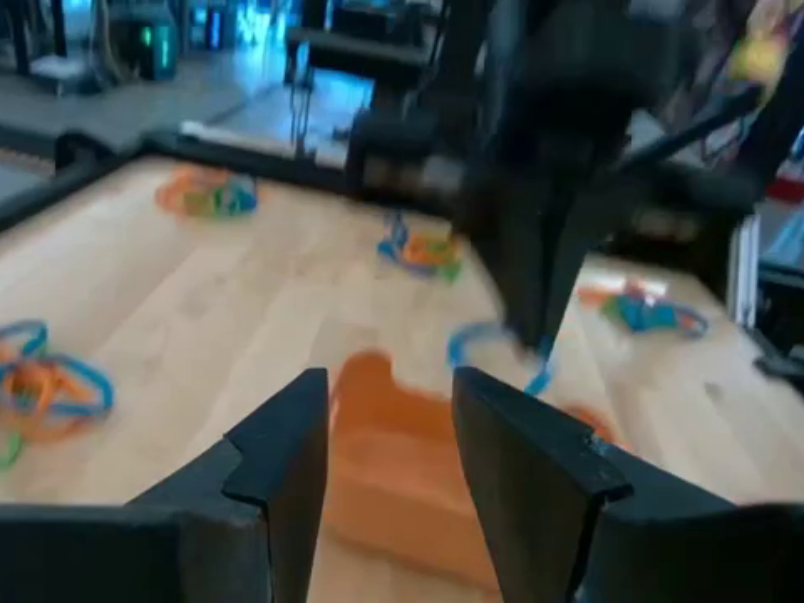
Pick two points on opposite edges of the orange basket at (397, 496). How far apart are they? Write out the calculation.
Actual size ≈ 11.4 cm
Edges: (358, 355), (413, 564)
Apparent size = √((413 - 358)² + (564 - 355)²) = 216 px
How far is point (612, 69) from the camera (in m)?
0.20
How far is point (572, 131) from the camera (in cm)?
24.2
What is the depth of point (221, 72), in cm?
515.5
